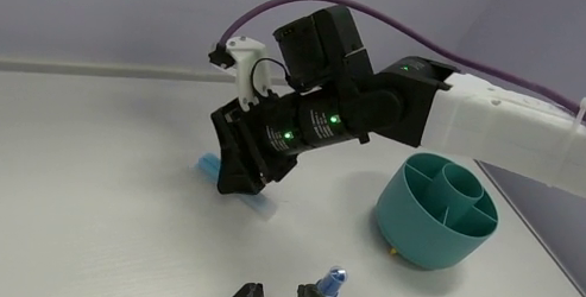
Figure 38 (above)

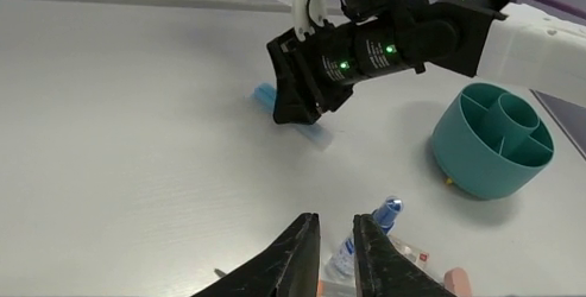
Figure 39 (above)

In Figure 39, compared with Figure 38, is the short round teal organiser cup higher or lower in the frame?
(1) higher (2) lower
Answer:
(1) higher
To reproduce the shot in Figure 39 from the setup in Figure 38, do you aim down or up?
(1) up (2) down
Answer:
(2) down
